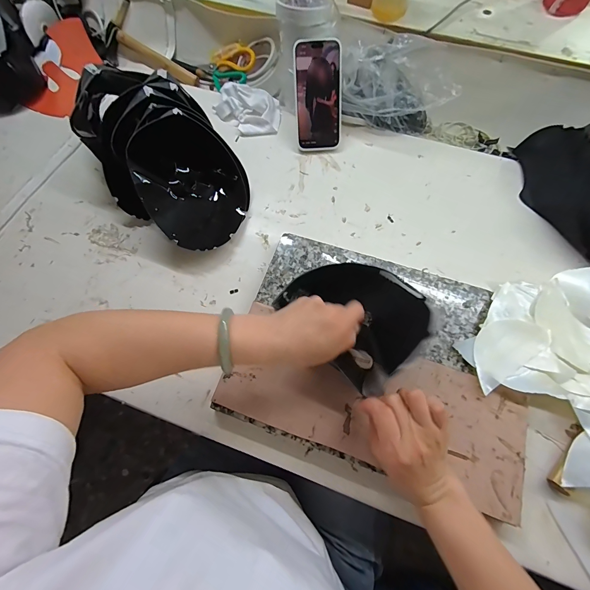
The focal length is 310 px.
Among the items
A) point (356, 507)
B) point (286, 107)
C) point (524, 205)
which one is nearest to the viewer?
point (356, 507)

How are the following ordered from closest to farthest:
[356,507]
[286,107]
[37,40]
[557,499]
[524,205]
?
[557,499] < [356,507] < [524,205] < [286,107] < [37,40]

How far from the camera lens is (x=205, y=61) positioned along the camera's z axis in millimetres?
735

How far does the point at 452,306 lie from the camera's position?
0.443m

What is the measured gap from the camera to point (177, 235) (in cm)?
48.0

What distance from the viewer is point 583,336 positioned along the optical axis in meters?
0.419

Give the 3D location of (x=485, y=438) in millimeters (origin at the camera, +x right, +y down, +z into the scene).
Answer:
(232, 175, 381)

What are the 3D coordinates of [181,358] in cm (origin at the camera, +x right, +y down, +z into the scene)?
(-11.7, 6.5, 32.4)

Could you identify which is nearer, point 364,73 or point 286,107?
point 364,73

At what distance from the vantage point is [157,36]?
0.718 m

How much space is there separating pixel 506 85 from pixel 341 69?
30.2cm

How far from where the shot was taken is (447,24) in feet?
1.838

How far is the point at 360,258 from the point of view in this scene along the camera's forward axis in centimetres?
47.6

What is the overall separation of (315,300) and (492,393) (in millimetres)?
264

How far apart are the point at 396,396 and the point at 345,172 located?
41.0 centimetres

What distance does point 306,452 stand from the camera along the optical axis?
1.321 feet

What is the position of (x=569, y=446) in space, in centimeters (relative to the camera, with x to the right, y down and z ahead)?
(33.8, 18.7, 38.5)

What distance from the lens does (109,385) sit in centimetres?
29.2

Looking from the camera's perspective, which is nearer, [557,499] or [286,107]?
[557,499]

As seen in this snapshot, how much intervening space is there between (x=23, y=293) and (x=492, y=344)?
0.705 metres

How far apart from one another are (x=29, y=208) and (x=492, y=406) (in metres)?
0.793

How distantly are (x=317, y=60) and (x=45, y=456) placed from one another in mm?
625

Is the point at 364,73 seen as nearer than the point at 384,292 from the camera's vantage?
No
